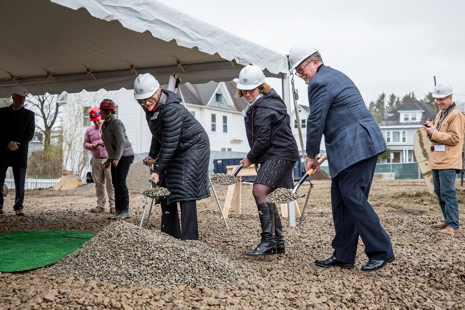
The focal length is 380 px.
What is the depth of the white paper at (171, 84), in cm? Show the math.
Edge pixels: (172, 76), (169, 90)
Real size ≈ 20.3 cm
Size in the image = √((172 - 169)² + (90 - 76)²) = 14 px
Distance from the camera = focal length · real size / size in the image = 380 · 20.3 / 14 = 551.0 cm
